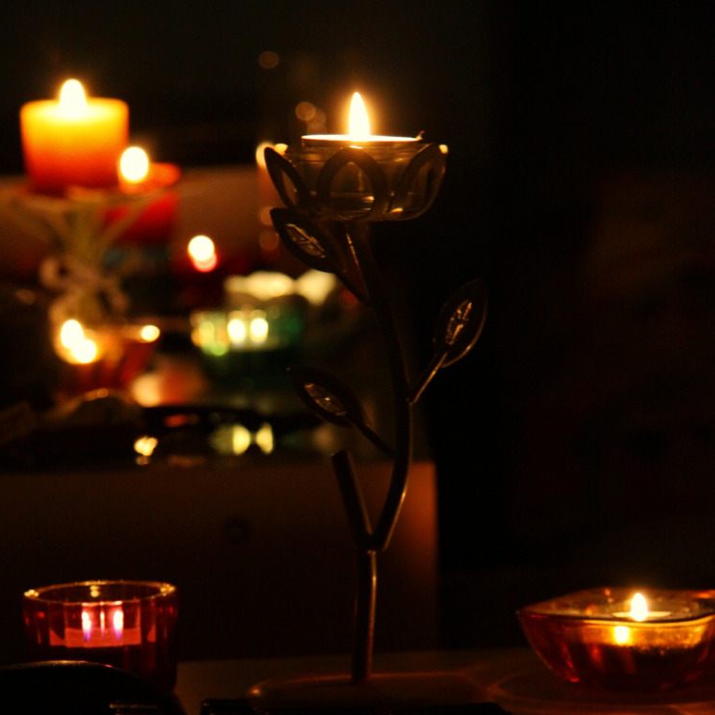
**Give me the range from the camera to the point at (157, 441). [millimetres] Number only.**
1432

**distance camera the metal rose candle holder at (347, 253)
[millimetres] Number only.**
903

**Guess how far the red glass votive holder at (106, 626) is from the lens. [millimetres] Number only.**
924

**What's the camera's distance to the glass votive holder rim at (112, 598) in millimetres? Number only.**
956

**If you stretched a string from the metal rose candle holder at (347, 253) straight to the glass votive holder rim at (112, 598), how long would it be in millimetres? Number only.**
171

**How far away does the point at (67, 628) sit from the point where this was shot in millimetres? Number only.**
926

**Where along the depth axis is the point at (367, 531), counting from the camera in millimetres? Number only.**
917

